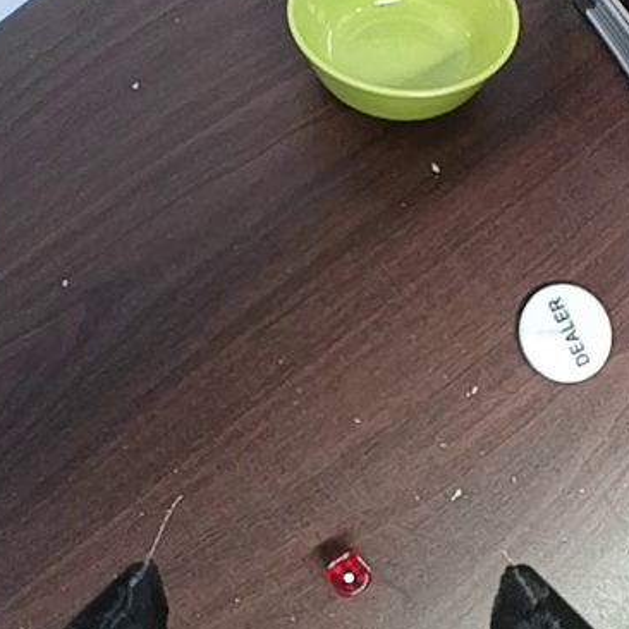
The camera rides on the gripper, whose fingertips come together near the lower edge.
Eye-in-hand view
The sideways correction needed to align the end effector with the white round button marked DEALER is 11.4 centimeters right.
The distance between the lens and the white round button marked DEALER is 26.0 centimeters.
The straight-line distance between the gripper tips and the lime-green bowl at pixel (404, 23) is 29.7 centimeters.
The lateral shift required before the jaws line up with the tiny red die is 0.9 centimeters right.
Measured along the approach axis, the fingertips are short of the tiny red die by 9.9 centimeters.
